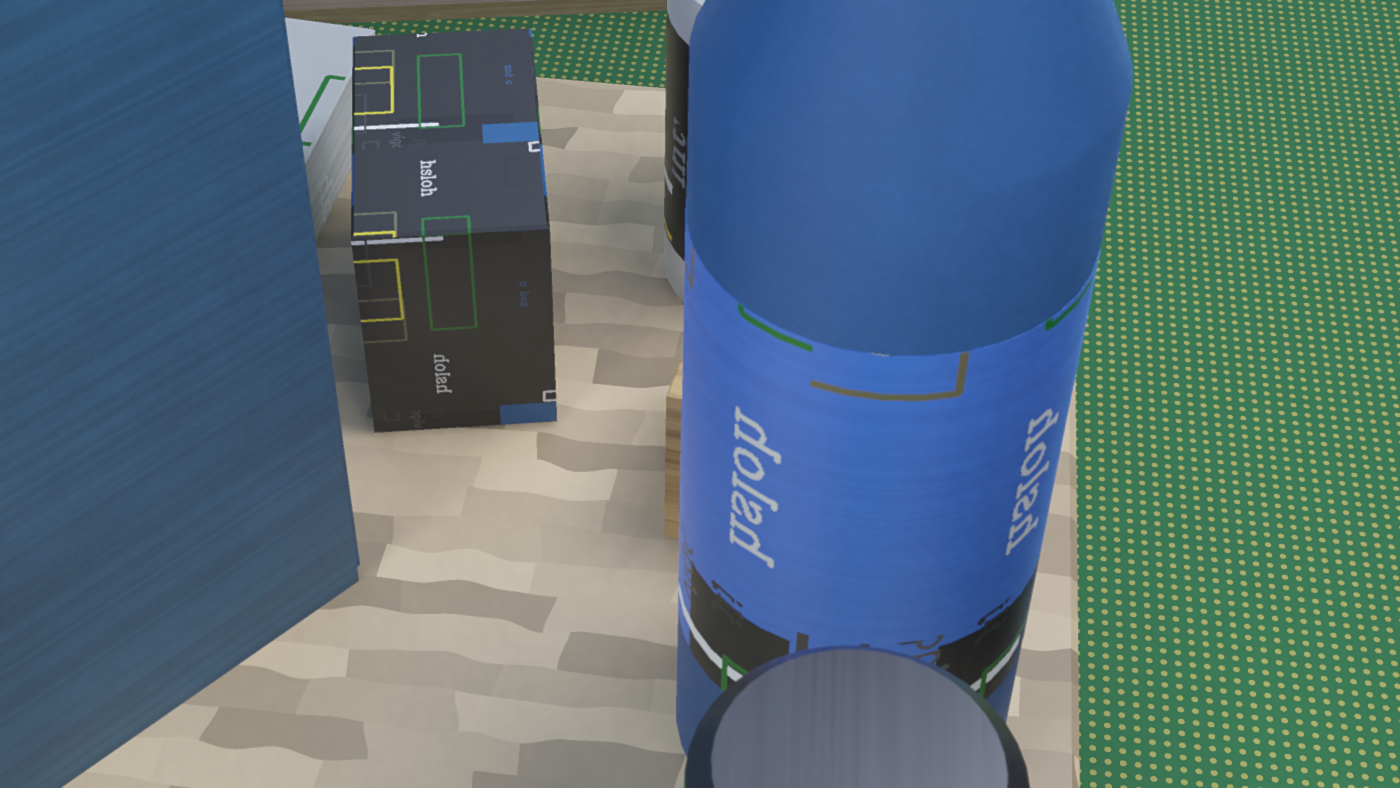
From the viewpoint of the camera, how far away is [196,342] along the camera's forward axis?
44.0cm

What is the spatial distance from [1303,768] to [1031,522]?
92.7cm

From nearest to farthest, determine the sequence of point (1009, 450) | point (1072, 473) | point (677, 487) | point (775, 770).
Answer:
1. point (775, 770)
2. point (1009, 450)
3. point (677, 487)
4. point (1072, 473)

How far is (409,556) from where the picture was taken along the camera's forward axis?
0.53 meters

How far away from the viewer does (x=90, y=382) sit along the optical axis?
42.4 cm

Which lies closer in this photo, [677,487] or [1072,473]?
[677,487]

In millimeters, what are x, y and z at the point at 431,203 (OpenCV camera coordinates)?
(-65, -46, 524)

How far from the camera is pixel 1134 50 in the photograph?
5.879 feet

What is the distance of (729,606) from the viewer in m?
0.43

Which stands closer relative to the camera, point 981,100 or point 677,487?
point 981,100

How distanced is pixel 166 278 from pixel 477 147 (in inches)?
5.17

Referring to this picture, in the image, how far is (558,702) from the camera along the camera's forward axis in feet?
1.65

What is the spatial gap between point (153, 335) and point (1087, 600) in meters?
1.01

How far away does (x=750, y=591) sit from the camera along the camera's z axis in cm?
42.6

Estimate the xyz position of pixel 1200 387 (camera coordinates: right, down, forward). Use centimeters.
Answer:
(34.9, -0.5, 150.8)

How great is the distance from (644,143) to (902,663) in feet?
1.10

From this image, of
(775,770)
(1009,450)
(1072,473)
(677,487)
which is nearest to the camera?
(775,770)

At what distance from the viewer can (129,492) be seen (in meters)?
0.45

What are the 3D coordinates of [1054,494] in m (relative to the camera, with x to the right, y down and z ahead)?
(0.090, 0.026, 0.552)

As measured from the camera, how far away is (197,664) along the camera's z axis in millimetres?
496

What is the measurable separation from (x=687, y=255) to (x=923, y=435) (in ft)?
0.18

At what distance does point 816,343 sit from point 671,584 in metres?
0.17
